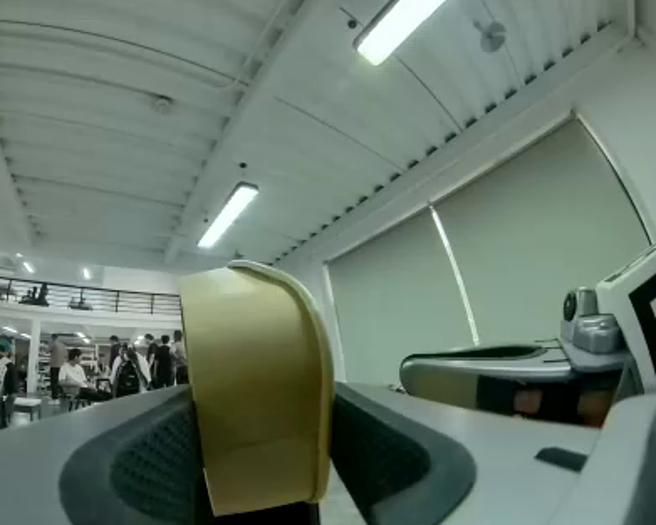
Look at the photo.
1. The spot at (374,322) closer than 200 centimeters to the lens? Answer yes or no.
no
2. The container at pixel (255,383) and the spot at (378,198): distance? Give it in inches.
134.0
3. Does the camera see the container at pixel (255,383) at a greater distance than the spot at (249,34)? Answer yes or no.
no
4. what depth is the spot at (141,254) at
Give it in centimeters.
319.5
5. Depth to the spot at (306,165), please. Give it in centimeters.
256.1
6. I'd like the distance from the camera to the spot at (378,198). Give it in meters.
3.296
